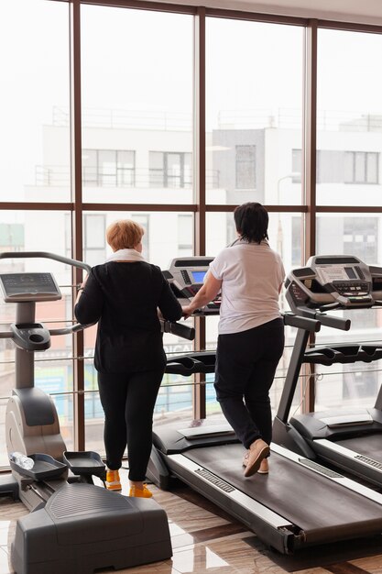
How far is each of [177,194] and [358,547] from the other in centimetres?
288

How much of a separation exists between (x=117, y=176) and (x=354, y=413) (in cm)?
239

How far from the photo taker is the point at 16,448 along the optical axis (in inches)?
171

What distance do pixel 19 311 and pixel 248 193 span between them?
2.30 meters

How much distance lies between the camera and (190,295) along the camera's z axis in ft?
15.8

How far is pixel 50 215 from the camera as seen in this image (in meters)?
5.40

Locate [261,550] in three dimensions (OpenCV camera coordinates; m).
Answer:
(0.35, 1.32, 3.88)

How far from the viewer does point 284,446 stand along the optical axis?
5.31m

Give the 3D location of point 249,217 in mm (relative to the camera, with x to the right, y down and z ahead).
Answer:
(319, -376, 4207)

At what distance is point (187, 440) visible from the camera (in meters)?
4.97

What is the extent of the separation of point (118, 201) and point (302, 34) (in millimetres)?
2004

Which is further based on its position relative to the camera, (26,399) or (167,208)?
(167,208)

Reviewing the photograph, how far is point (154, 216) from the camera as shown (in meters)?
5.70

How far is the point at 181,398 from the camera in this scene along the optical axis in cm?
588

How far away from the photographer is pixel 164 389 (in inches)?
229

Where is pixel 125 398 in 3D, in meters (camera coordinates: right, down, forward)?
(-0.36, 0.61, 4.25)

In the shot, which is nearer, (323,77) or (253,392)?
(253,392)

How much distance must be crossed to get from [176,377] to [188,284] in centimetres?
145

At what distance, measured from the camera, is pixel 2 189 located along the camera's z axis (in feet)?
17.2

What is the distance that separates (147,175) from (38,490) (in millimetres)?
2506

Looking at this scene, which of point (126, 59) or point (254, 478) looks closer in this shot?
point (254, 478)
